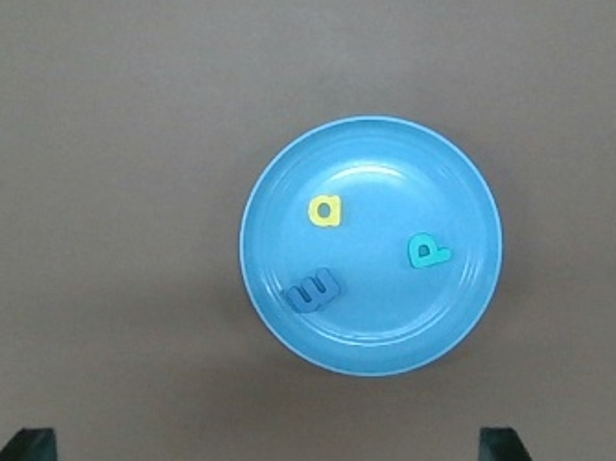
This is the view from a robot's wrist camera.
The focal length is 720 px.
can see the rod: No
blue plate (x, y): (366, 157)
